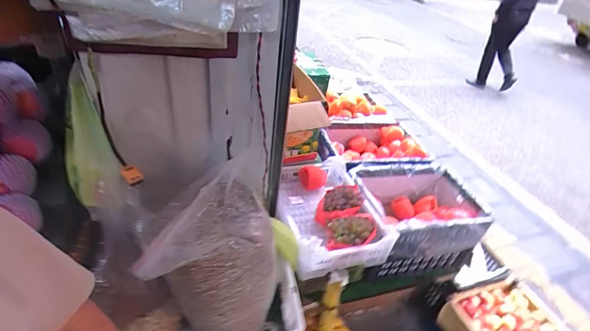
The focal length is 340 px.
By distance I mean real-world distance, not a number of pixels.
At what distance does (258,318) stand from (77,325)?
1.655ft

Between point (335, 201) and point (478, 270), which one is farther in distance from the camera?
point (478, 270)

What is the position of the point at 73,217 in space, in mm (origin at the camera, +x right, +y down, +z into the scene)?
(-498, 116, 766)

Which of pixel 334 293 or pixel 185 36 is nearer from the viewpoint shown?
pixel 185 36

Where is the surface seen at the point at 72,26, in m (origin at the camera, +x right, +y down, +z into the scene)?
(-0.372, -0.232, 0.569)

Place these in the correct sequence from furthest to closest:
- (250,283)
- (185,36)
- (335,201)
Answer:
1. (335,201)
2. (250,283)
3. (185,36)

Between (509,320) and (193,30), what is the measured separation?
1.669 metres

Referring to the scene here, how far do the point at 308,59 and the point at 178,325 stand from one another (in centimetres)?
137.0

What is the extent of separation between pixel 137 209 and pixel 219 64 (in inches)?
14.77

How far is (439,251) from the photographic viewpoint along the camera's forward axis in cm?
130.5

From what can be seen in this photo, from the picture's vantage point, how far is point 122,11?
1.820 feet

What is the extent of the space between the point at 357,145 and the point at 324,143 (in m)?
0.259

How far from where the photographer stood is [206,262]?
2.213ft

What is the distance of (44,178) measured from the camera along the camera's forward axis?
0.751 meters

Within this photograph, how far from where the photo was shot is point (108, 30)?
23.15 inches

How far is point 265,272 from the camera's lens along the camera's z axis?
780 millimetres

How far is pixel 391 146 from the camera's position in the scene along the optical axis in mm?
1705

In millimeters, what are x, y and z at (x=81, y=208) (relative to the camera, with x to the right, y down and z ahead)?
(-483, 98, 773)

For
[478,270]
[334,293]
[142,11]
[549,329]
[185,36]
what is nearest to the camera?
[142,11]

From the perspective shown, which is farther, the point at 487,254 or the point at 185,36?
the point at 487,254

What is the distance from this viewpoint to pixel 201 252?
66.5cm

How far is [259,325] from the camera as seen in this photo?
2.798 feet

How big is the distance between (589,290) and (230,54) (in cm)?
239.2
